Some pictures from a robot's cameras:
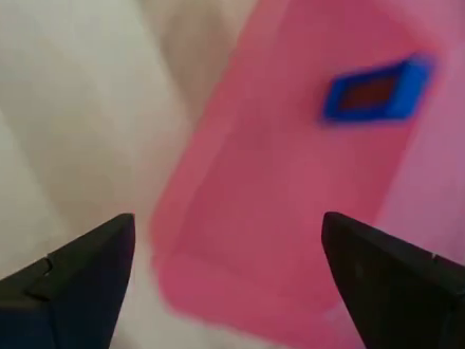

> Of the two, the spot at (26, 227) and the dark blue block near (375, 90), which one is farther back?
dark blue block near (375, 90)
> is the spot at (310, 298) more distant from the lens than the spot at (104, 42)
Yes.
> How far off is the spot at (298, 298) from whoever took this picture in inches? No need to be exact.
10
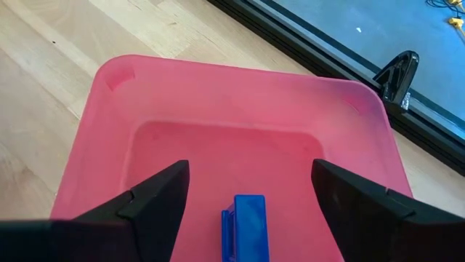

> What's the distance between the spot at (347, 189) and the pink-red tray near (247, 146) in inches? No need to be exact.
5
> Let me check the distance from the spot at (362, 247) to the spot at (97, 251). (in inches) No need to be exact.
3
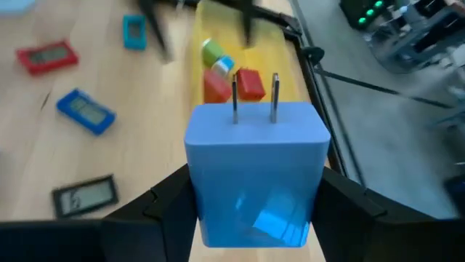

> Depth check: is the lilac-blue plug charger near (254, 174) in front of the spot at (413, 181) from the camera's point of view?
Yes.
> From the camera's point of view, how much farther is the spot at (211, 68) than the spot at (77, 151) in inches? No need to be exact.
6
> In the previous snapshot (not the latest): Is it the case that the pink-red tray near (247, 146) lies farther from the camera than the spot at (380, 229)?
Yes.
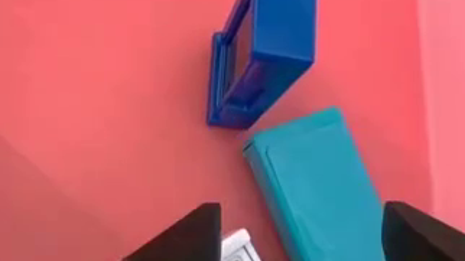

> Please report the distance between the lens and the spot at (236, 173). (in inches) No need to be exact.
6
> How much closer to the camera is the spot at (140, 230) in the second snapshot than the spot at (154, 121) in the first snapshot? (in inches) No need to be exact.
5
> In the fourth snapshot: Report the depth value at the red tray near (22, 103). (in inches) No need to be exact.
6
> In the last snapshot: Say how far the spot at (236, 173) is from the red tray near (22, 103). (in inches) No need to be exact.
3
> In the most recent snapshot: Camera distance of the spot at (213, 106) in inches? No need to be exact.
6
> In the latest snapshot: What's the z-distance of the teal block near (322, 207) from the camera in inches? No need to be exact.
6
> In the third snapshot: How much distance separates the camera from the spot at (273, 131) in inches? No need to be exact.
3
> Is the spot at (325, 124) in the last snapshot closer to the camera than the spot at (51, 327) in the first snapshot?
No.
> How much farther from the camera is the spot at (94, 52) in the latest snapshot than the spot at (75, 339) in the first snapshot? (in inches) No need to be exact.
4
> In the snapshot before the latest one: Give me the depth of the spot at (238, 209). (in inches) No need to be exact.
3
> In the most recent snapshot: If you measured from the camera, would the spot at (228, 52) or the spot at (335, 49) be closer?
spot at (228, 52)
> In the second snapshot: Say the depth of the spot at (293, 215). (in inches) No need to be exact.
7
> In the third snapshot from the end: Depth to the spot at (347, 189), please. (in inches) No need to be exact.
3
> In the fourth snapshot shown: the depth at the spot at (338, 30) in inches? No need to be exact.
8
